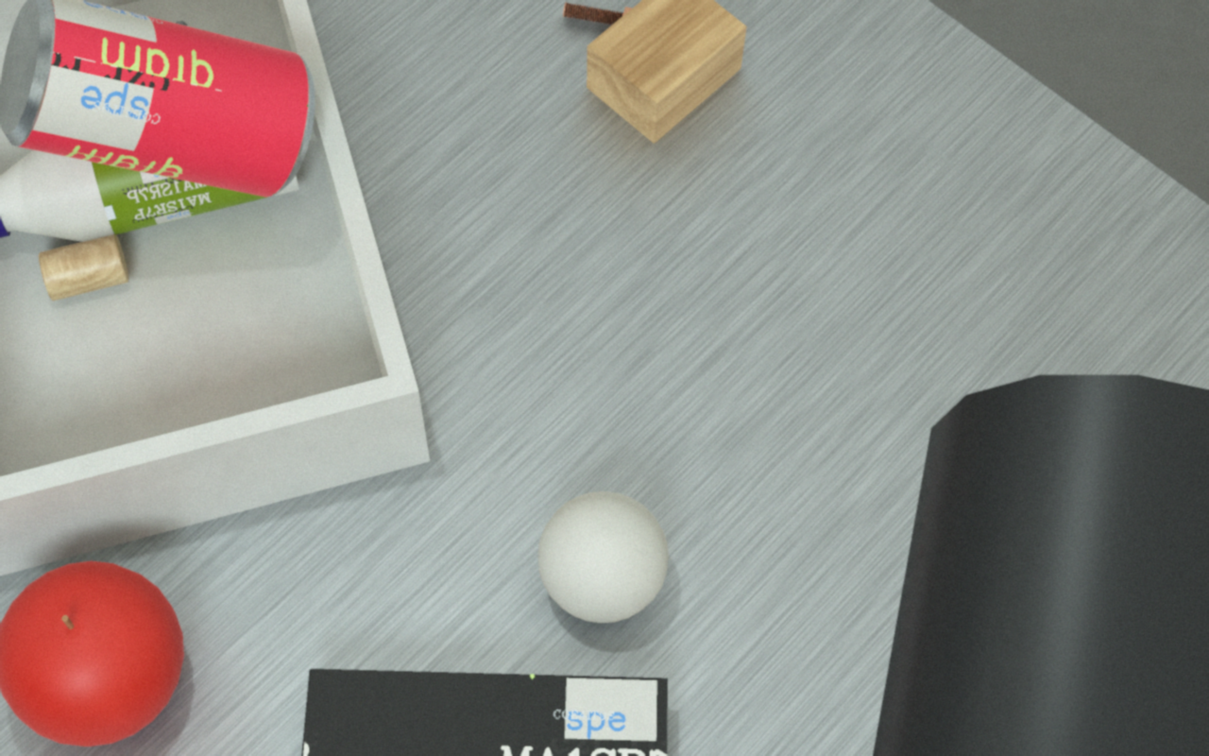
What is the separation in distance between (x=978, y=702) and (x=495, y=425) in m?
0.55

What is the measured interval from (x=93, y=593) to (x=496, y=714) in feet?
0.57

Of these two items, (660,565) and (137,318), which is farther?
(137,318)

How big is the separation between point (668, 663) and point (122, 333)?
30.1cm

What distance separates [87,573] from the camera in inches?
31.63

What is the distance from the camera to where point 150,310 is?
0.92 m

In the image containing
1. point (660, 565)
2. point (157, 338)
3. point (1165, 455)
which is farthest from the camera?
point (157, 338)

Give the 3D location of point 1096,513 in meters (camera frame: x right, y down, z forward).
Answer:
(0.095, 0.026, 0.376)

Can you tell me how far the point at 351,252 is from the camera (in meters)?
0.88

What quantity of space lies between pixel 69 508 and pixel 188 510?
0.185ft

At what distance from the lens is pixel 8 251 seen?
0.94 meters

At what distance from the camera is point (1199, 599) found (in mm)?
366

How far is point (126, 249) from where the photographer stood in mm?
938

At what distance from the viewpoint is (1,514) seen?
2.675ft

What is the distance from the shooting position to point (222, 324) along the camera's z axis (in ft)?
3.02

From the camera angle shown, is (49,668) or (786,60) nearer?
(49,668)

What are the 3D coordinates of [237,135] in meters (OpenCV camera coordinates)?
(-0.158, -0.104, 0.839)
